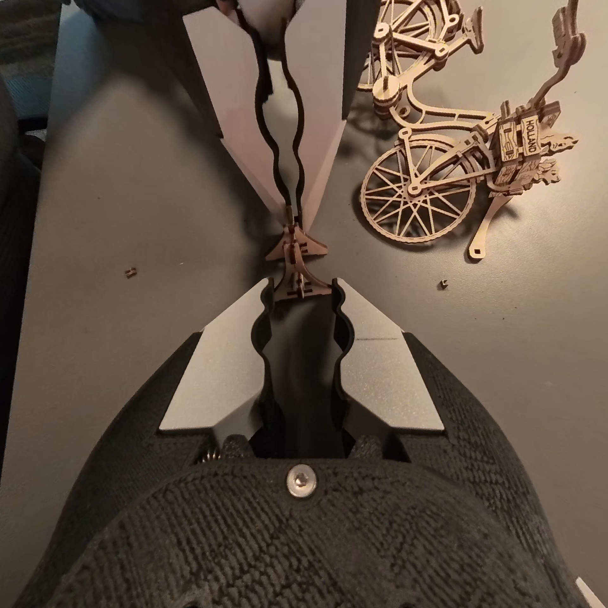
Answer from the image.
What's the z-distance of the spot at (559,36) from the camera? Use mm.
roughly 122 millimeters
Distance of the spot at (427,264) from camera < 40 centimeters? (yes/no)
yes
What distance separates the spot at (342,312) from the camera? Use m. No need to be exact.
roughly 0.10 meters
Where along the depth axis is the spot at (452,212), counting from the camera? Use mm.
roughly 163 millimeters
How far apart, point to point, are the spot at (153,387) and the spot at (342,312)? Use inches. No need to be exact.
roughly 3 inches
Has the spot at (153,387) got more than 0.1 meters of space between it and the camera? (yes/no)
no
